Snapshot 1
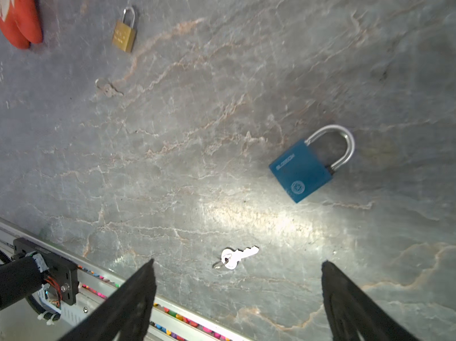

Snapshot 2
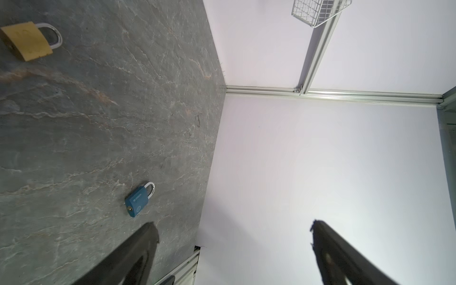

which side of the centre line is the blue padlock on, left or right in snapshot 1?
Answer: Right.
